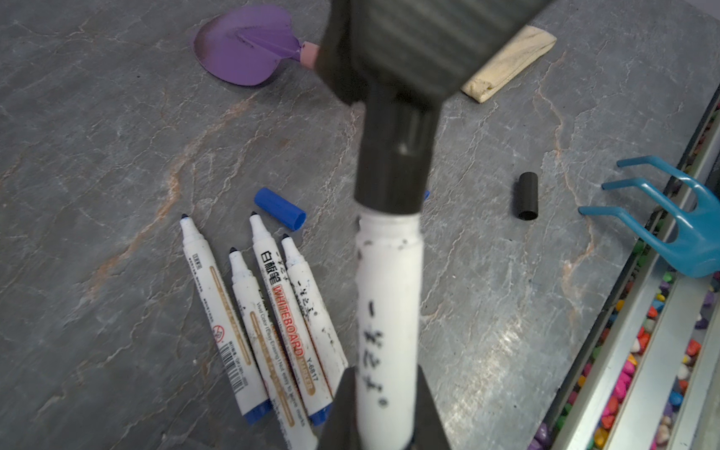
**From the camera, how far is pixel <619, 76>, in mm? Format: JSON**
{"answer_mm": 278}

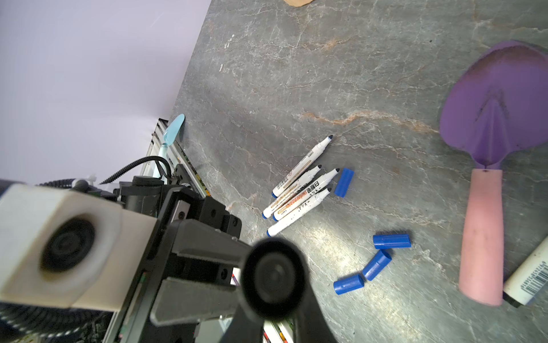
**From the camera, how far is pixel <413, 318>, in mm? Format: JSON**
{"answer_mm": 196}

